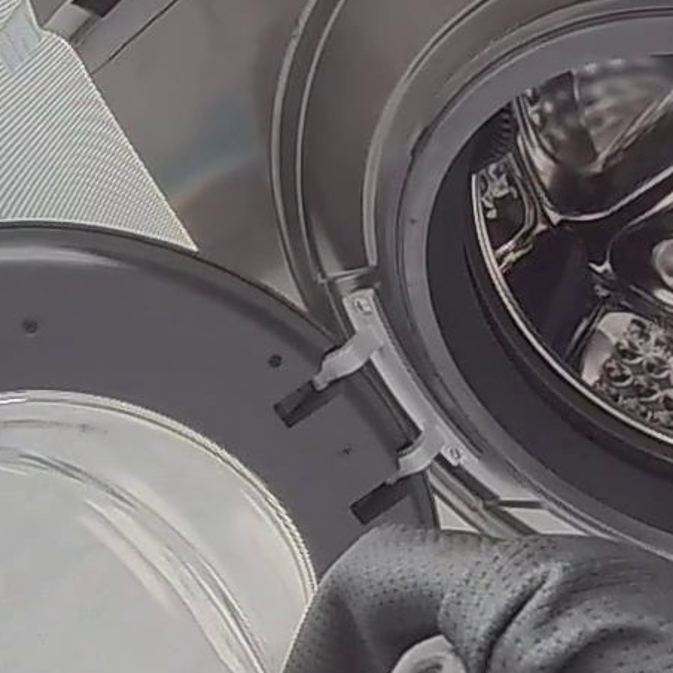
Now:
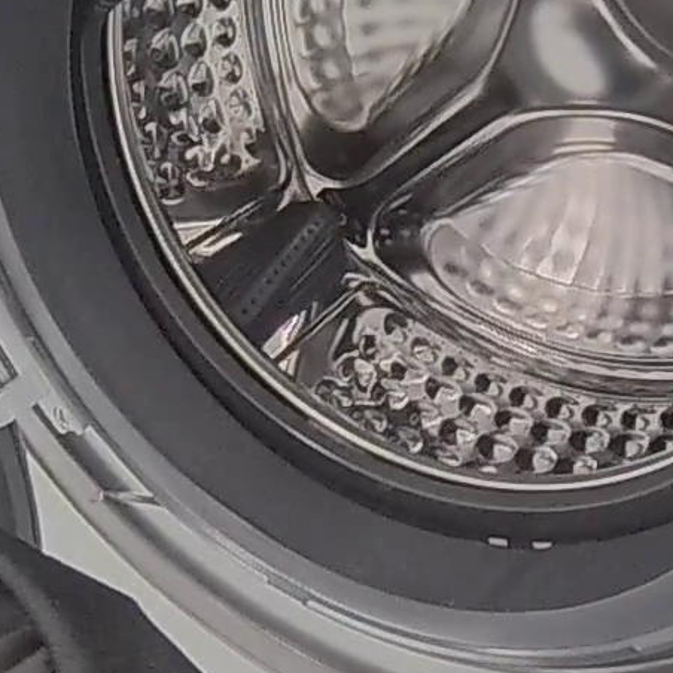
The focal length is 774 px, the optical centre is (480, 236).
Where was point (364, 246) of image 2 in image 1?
[602, 265]
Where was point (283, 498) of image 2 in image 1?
[634, 491]
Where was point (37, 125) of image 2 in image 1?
[442, 256]
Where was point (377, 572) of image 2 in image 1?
out of view
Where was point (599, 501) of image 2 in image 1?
out of view
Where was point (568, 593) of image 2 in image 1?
out of view
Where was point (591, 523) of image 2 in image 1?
out of view
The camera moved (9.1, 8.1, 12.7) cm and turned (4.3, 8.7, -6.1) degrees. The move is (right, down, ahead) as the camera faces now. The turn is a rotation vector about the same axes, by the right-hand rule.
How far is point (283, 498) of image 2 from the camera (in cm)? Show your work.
In image 1: (634, 491)
Lens distortion: too large to triangulate
Depth by eye ~ 32.0 cm
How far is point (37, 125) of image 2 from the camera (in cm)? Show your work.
In image 1: (442, 256)
Lens distortion: too large to triangulate
Depth by eye ~ 28.4 cm
